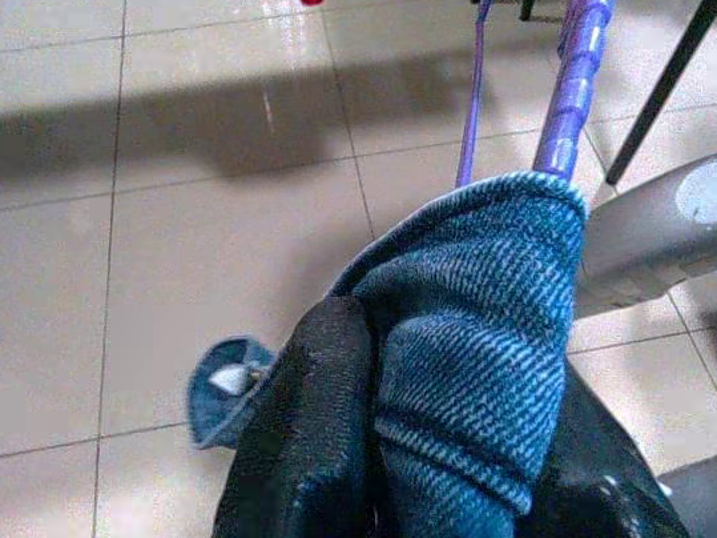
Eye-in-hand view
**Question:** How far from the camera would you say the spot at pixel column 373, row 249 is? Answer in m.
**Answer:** 0.091

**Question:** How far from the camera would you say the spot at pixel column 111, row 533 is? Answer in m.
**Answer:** 0.814

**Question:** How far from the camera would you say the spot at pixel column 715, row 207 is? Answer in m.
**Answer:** 0.364

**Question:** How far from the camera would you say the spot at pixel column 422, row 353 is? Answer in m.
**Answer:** 0.063

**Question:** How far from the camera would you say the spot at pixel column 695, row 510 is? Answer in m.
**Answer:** 0.363

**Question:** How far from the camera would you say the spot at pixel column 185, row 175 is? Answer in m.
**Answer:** 1.112

